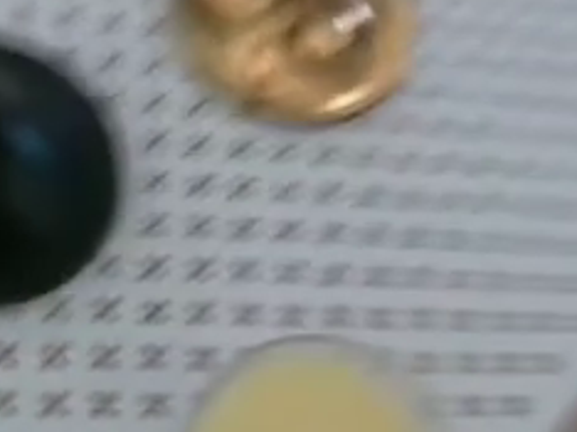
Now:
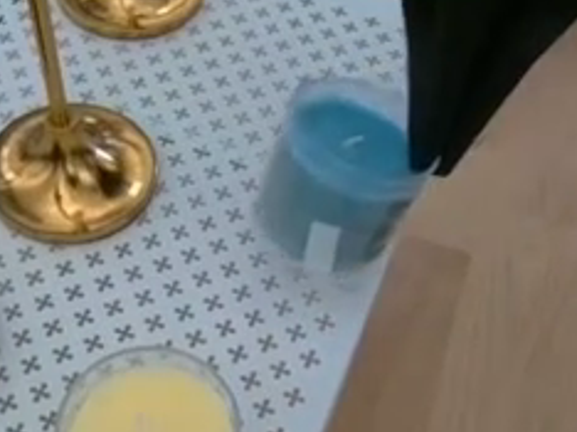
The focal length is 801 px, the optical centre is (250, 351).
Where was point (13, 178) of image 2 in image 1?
out of view
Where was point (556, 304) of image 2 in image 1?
out of view
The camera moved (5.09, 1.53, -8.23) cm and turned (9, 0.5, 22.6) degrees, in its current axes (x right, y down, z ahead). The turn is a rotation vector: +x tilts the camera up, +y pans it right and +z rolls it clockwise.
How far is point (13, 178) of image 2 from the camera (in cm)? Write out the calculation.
Same point in image 1: out of view, so can't triangulate
Estimated depth ~ 29.7 cm
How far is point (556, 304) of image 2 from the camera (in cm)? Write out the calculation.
Same point in image 1: out of view, so can't triangulate
Estimated depth ~ 46.4 cm
